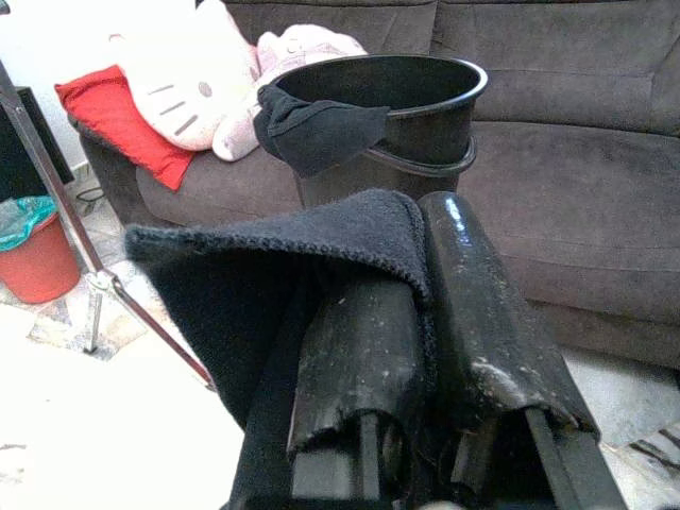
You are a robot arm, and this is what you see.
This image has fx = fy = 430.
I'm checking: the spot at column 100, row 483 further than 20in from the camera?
Yes.
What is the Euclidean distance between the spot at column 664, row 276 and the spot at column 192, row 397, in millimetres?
1023mm.
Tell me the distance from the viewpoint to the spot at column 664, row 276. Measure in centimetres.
77.0cm.
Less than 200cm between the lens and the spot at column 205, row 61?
Yes.
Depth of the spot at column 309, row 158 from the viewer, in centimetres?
54.1cm.
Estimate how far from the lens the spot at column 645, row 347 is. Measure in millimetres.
903mm.
